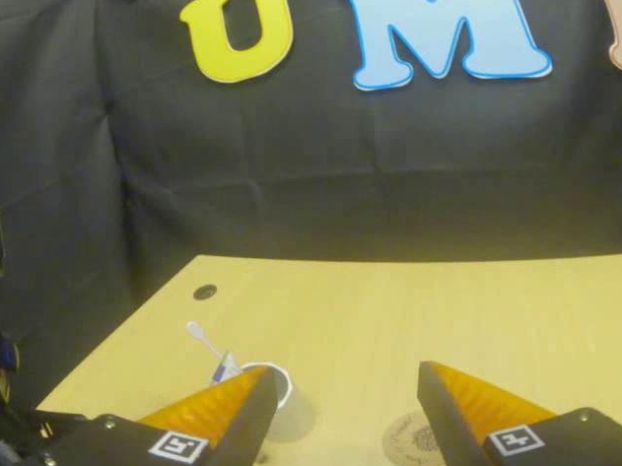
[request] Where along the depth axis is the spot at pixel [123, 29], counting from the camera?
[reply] 25.9 inches.
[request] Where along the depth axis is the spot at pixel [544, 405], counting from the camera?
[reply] 9.1 inches.
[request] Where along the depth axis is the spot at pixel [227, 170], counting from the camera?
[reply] 29.4 inches.
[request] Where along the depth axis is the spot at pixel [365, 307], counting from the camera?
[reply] 19.2 inches.
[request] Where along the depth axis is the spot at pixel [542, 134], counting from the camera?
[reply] 16.0 inches.
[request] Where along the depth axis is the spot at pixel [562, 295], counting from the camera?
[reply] 14.7 inches.
